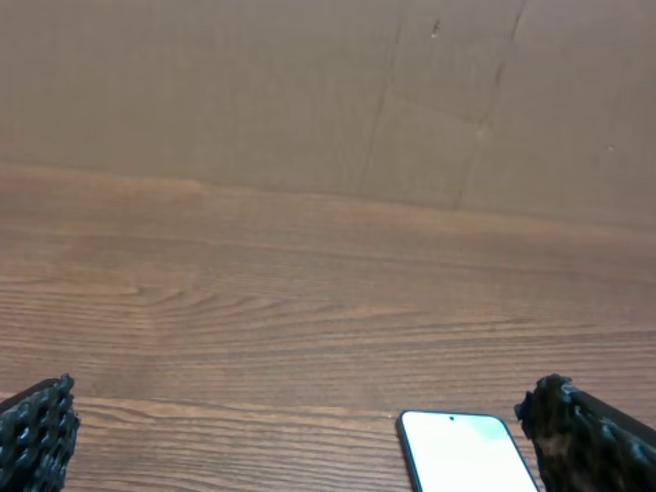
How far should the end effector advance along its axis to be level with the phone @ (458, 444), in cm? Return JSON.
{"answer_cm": 13.2}
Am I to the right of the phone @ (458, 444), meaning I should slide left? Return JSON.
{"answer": false}
